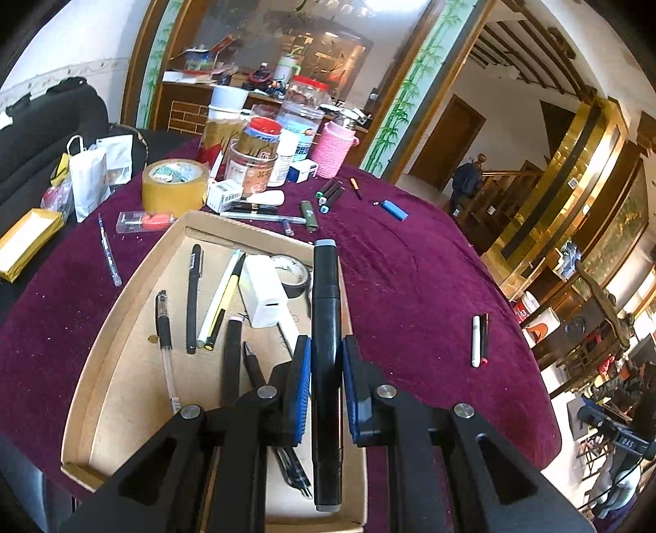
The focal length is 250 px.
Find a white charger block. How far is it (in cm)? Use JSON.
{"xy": [263, 293], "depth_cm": 21.6}
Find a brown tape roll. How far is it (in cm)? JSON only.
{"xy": [174, 187], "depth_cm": 27.9}
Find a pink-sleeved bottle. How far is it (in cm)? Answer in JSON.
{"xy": [334, 150], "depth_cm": 55.2}
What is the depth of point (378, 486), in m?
0.163
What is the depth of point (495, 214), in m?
2.976
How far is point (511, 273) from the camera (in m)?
1.811
